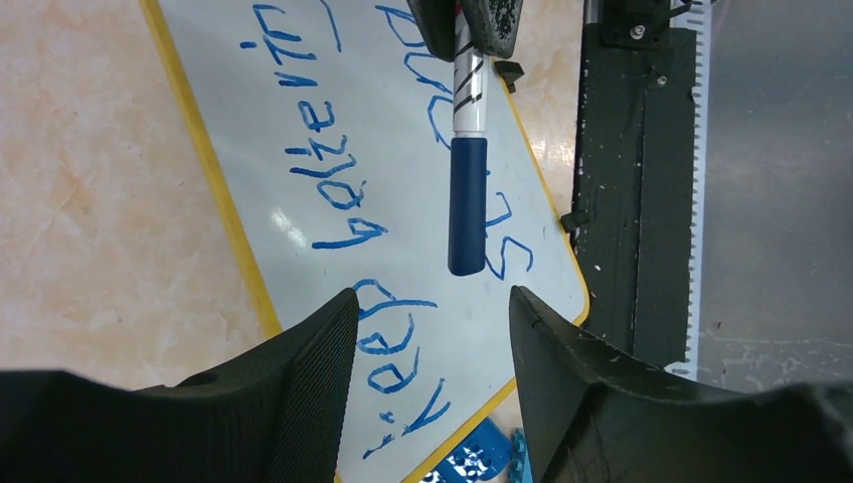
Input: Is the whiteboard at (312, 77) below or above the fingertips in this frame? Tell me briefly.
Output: The whiteboard at (312, 77) appears above the fingertips in the frame.
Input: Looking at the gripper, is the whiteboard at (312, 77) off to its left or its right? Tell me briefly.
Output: Left, as far as I can tell.
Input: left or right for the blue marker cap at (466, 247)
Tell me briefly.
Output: Right, no doubt.
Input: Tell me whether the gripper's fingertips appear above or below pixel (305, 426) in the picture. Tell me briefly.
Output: In the picture, the gripper's fingertips are above pixel (305, 426).
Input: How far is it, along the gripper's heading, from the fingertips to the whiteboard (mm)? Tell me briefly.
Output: About 136 mm, forward only.
